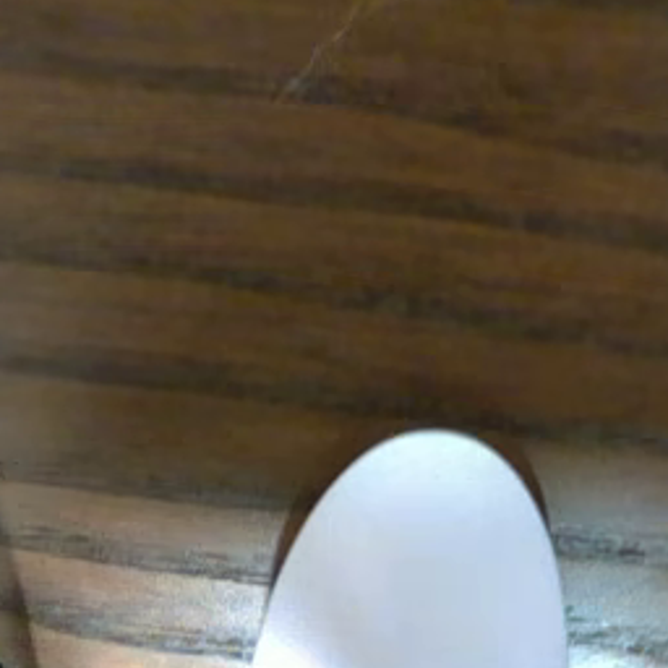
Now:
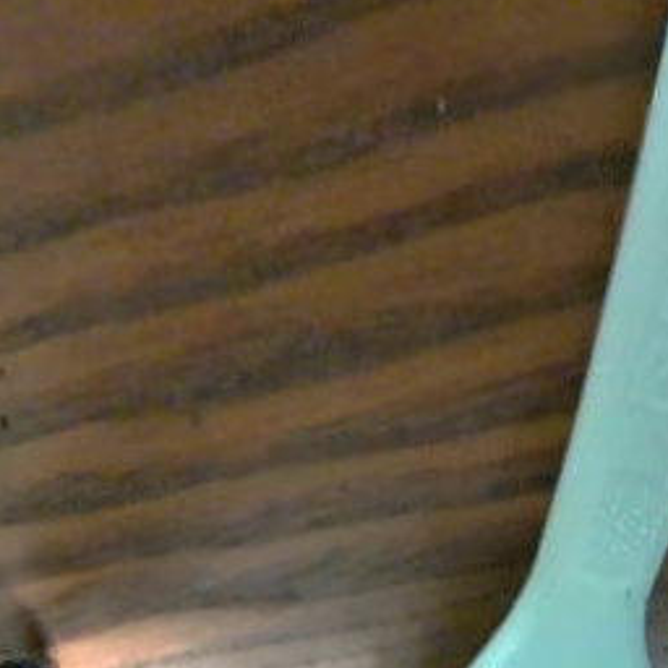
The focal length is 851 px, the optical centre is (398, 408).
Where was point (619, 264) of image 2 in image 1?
out of view
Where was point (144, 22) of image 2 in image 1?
out of view
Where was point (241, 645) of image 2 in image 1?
out of view
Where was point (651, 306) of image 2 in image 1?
out of view
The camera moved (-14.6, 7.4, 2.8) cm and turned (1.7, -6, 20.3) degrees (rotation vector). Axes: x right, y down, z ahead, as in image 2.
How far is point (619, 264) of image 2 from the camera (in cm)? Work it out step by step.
Match in image 1: out of view, so can't triangulate
Depth by eye ≈ 8.0 cm
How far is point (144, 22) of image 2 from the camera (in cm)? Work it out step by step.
Match in image 1: out of view, so can't triangulate
Depth by eye ≈ 7.4 cm
